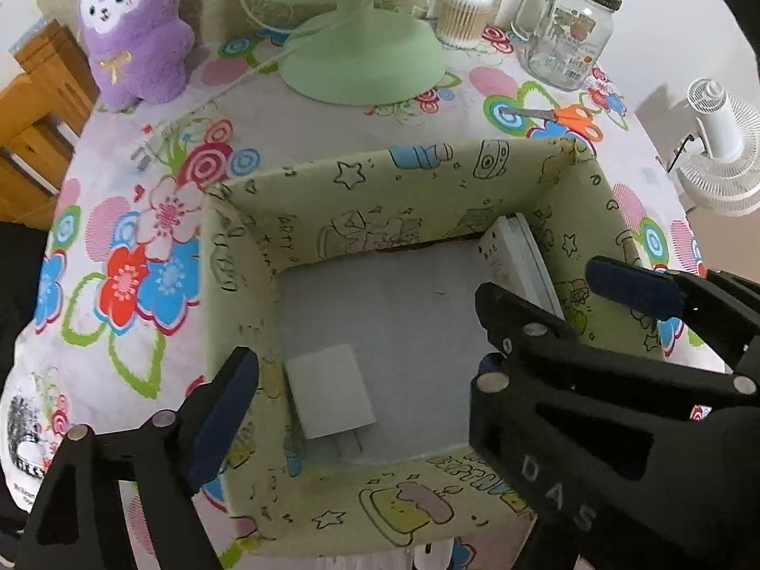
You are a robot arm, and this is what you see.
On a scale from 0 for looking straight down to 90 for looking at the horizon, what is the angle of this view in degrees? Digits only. 16
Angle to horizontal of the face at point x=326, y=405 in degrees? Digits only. 4
